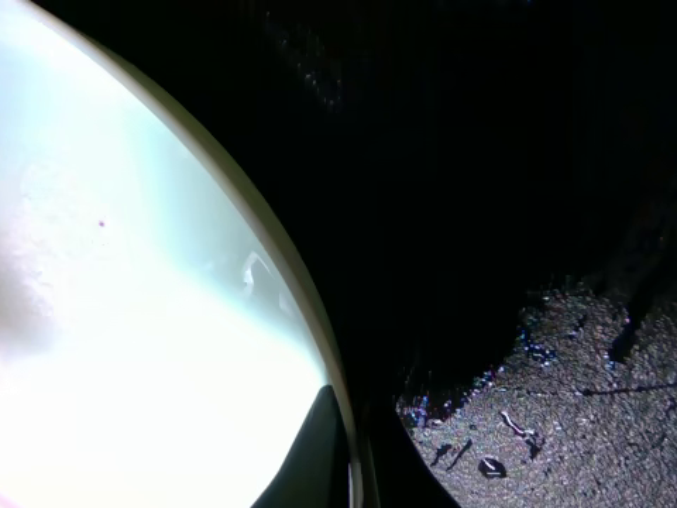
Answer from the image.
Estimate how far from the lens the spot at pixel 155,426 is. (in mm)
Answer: Around 108 mm
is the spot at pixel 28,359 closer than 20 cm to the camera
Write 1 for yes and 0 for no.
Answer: 1
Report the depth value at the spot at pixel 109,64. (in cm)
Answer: Around 8.2 cm
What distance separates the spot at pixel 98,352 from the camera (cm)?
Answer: Around 10.5 cm
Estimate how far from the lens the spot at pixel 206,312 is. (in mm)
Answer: Around 93 mm
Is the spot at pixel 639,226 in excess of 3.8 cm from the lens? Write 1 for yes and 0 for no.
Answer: 1
